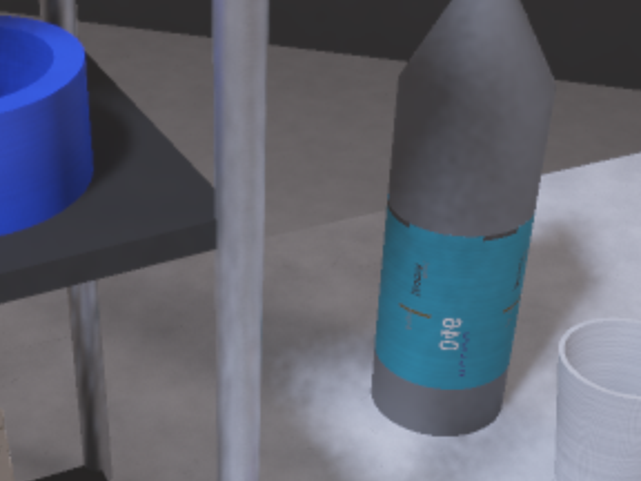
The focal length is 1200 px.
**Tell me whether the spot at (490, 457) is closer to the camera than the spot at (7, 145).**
No.

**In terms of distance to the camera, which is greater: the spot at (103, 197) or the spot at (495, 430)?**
The spot at (495, 430).

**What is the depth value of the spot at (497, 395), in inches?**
32.3 inches.

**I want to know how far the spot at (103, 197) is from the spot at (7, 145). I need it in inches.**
2.0 inches.

